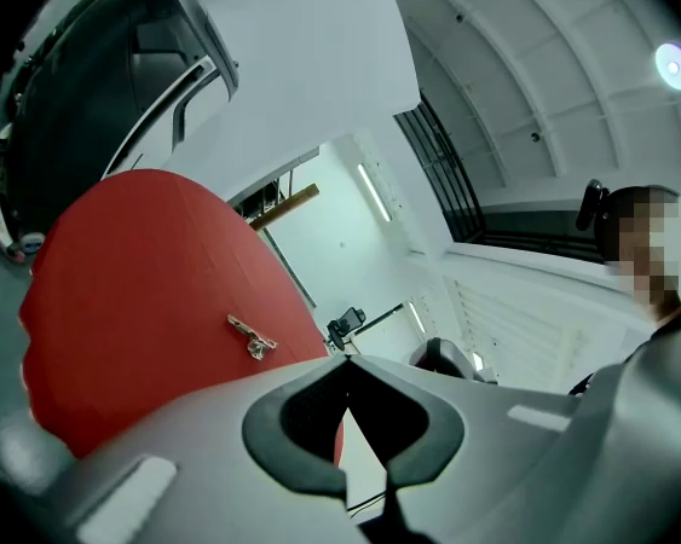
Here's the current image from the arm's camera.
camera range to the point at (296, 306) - 92 cm
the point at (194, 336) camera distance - 28 cm
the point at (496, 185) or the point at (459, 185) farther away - the point at (496, 185)
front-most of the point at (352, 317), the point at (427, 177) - the point at (427, 177)
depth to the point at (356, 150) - 354 cm
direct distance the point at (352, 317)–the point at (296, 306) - 340 cm
